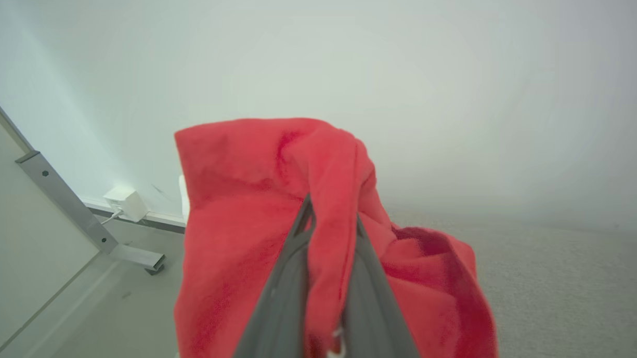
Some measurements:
Query: So how far away from us is the point at [260, 16] in this picture?
A) 170 millimetres
B) 369 millimetres
Result: B
Query: So how far away from us is the point at [530, 204] in this picture?
A) 245 millimetres
B) 150 millimetres
C) 400 millimetres
Result: C
Query: How far is the point at [577, 58] located from the point at [547, 187]?
A) 191 millimetres
B) 382 millimetres
Result: A
Query: How far away from the viewer does the point at [547, 187] sit?
A) 378 millimetres
B) 202 millimetres
Result: A
